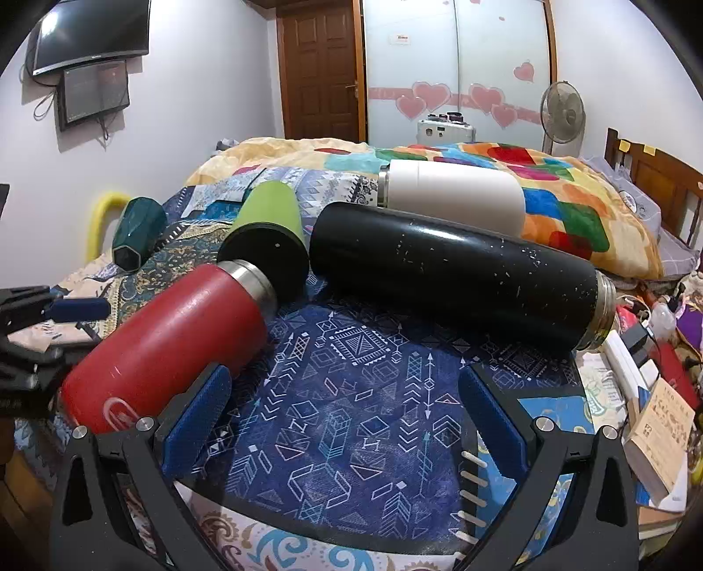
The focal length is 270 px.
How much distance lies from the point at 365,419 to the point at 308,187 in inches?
18.93

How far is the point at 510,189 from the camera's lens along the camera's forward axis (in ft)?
0.653

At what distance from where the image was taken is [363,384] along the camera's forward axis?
0.139m

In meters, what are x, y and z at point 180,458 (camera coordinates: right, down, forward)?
(-0.050, 0.051, 0.060)

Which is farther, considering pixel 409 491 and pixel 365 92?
pixel 365 92

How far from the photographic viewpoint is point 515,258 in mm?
128

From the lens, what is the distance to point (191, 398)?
0.079 metres

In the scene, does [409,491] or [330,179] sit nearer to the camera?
[409,491]

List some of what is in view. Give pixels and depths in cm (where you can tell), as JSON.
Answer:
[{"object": "black flask", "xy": [457, 272], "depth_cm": 14.1}, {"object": "red flask", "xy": [172, 338], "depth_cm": 9.9}, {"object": "yellow rail", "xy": [103, 211]}, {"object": "green tumbler", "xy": [268, 233], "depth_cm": 16.5}, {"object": "dark teal faceted cup", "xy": [136, 237], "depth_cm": 25.1}, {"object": "white cup", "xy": [457, 198], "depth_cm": 20.8}]

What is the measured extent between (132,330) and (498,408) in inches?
5.89

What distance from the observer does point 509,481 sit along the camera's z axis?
85mm

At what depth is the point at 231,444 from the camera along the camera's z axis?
0.107 meters

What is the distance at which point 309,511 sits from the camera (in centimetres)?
8.3

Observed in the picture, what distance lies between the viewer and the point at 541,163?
0.710 metres

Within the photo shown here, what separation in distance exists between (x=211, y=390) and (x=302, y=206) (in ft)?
1.515

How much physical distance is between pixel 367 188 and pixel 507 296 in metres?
0.437

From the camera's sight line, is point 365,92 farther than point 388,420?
Yes

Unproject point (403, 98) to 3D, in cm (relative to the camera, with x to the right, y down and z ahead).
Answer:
(44.3, -144.1, 161.6)
